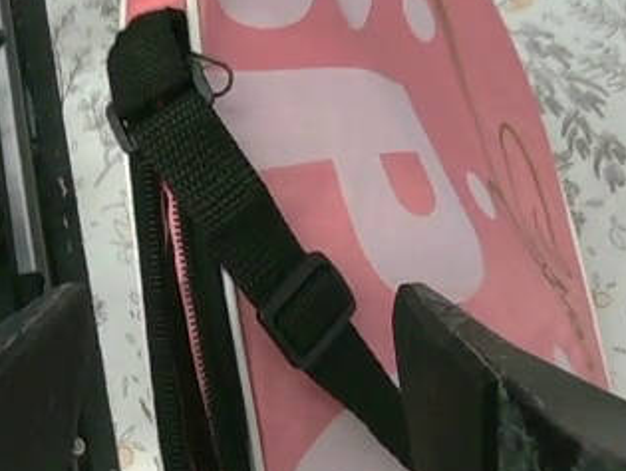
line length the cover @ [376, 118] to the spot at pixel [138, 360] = 21.3 centimeters
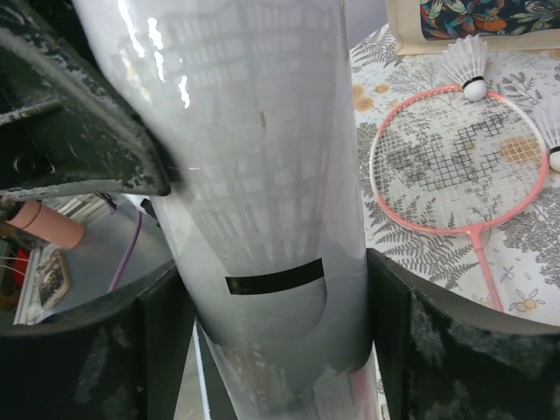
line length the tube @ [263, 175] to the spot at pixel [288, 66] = 2.3 centimeters
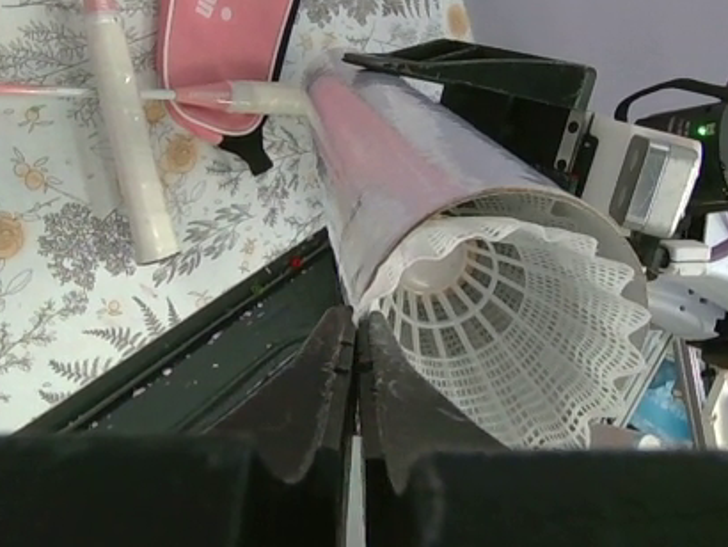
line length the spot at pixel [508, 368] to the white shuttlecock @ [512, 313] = 1.6 centimeters
